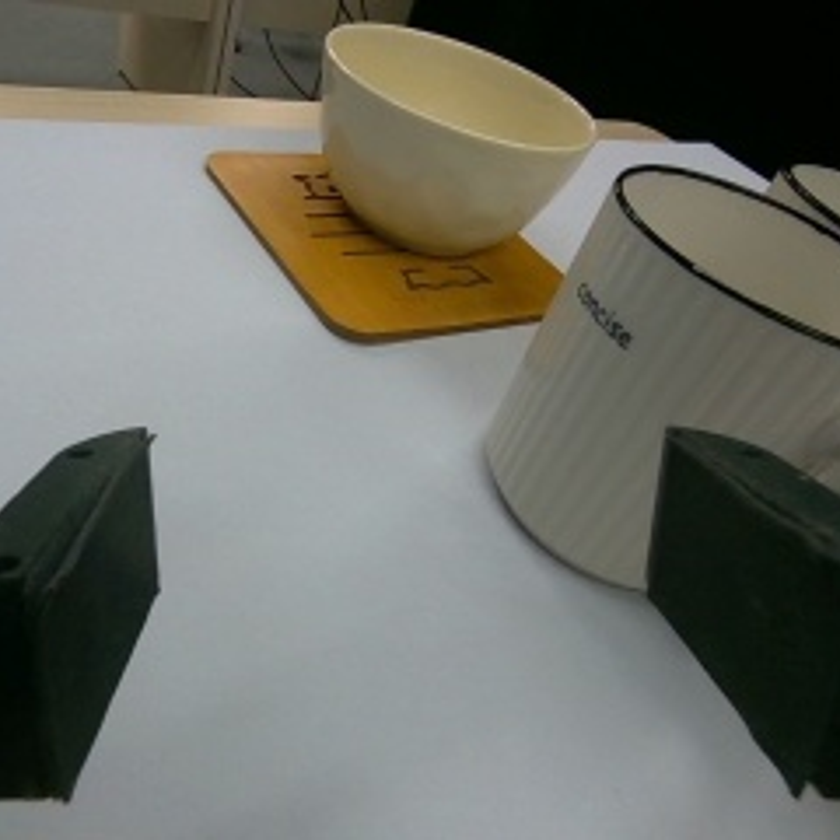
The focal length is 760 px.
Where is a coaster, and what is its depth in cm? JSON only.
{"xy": [386, 292], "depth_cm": 30.1}
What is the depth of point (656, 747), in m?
0.19
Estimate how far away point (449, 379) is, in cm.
27.7
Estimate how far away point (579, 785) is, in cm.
17.4
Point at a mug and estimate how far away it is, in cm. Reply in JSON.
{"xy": [733, 327], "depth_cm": 16.4}
